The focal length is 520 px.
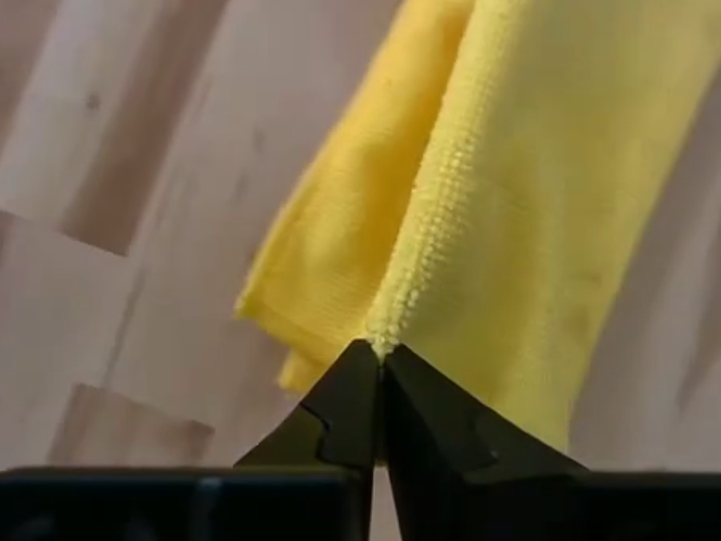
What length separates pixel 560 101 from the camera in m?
0.156

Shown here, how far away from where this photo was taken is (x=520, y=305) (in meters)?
0.153

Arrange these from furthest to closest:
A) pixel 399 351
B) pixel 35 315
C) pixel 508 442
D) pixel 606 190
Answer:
pixel 606 190
pixel 35 315
pixel 399 351
pixel 508 442

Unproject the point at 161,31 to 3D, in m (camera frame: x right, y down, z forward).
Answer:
(-0.060, -0.072, 0.154)

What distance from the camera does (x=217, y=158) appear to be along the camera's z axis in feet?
0.517

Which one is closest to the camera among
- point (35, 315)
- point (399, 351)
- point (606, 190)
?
point (399, 351)

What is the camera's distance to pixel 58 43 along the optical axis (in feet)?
0.488

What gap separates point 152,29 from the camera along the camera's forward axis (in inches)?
6.04

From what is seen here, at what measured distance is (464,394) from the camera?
0.257 ft

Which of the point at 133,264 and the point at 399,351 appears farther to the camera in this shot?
the point at 133,264

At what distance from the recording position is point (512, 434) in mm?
66

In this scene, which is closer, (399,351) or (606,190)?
(399,351)

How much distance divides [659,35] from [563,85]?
5.0cm

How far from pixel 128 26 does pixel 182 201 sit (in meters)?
0.055

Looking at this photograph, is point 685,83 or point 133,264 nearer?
point 133,264

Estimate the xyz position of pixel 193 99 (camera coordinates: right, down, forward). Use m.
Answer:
(-0.051, -0.052, 0.156)

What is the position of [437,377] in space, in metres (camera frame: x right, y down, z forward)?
(0.013, 0.018, 0.085)

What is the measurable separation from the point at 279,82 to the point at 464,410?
0.407ft

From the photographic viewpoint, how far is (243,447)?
161mm

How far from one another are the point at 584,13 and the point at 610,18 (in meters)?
0.012

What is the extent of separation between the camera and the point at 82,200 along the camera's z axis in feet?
0.494

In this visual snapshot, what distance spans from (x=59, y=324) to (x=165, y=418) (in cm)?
4.2

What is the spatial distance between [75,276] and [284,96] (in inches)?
3.31
